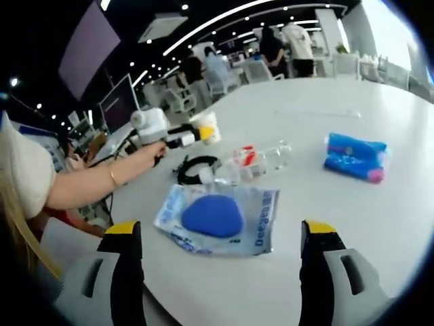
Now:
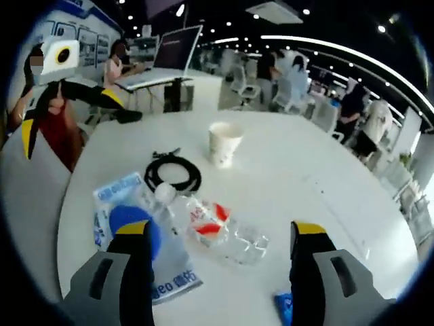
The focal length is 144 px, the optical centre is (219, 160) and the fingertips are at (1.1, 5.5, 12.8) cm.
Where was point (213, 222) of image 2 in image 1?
[247, 152]
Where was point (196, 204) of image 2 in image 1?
[231, 154]
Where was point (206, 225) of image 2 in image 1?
[246, 156]
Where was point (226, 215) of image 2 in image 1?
[250, 146]
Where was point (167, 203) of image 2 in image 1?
[212, 179]
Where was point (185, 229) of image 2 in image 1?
[237, 179]
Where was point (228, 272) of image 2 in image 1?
[284, 176]
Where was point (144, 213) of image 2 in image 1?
[205, 197]
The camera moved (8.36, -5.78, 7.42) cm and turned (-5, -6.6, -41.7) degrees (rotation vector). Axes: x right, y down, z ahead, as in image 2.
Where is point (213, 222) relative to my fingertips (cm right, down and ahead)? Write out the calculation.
In image 1: (247, 152)
Lens distortion: small
Corrected for the turn = (247, 152) rotated by (5, 6.6, 41.7) degrees = (266, 167)
Shift in y = 167 - 222 = -55 px
Pixels from centre = 167 - 160 = 7 px
Depth = (focal length * move down - pixels from centre * move ahead) / shift = (144 * (-5.78) - 7 * 7.42) / (-55) = (-832.32 - 51.94) / (-55) = -884.26 / (-55) = 16.1 cm
Right of the camera ~ -0.8 cm
Down from the camera ~ 7.4 cm
Offset = (right, down, depth) - fingertips = (-0.8, 7.4, 16.1) - (1.1, 5.5, 12.8) = (-1.9, 1.9, 3.3) cm
If I closed now, would that point be between the fingertips? no
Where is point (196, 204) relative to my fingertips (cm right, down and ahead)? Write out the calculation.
In image 1: (231, 154)
Lens distortion: small
Corrected for the turn = (231, 154) rotated by (5, 6.6, 41.7) degrees = (252, 158)
Shift in x = 252 - 196 = 56 px
Pixels from centre = 252 - 219 = 33 px
Depth = (focal length * move right - pixels from centre * move ahead) / shift = (144 * 8.36 - 33 * 7.42) / 56 = (1203.84 - 244.86) / 56 = 958.98 / 56 = 17.1 cm
Right of the camera ~ -2.9 cm
Down from the camera ~ 5.5 cm
Offset = (right, down, depth) - fingertips = (-2.9, 5.5, 17.1) - (1.1, 5.5, 12.8) = (-4.0, 0.0, 4.3) cm
If I closed now, would that point be between the fingertips? no
